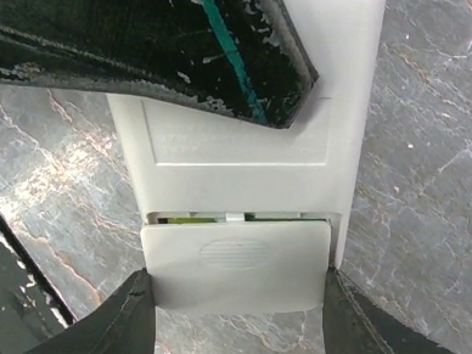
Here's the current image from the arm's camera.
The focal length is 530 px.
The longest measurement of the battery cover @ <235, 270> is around five centimetres.
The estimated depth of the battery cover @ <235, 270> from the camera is fourteen centimetres.
